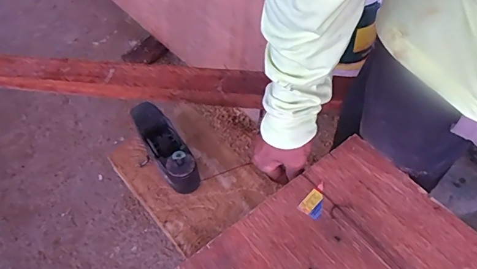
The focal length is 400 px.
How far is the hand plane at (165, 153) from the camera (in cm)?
54.2
